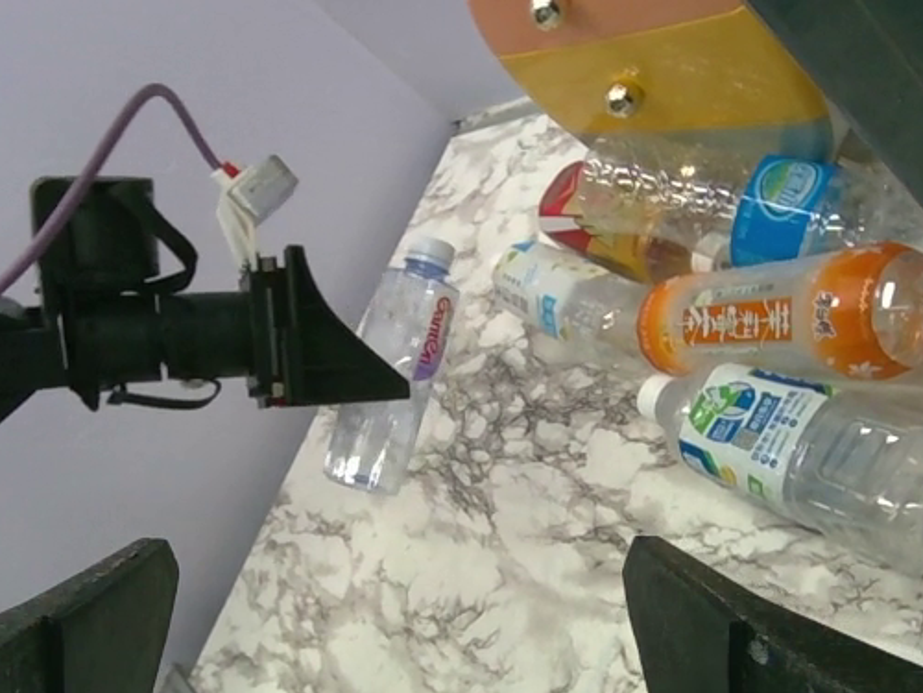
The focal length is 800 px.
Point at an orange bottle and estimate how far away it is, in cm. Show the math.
Position in the image: (853, 313)
Opposite edges: (812, 256), (833, 380)
Span in the image = √((833 - 812)² + (380 - 256)²) = 126 px
True span ≈ 6.1 cm
Distance from the camera = focal length · true span / span in the image = 800 · 6.1 / 126 = 38.7 cm
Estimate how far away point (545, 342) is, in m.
0.667
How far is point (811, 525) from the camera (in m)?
0.398
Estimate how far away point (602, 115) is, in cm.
53.4
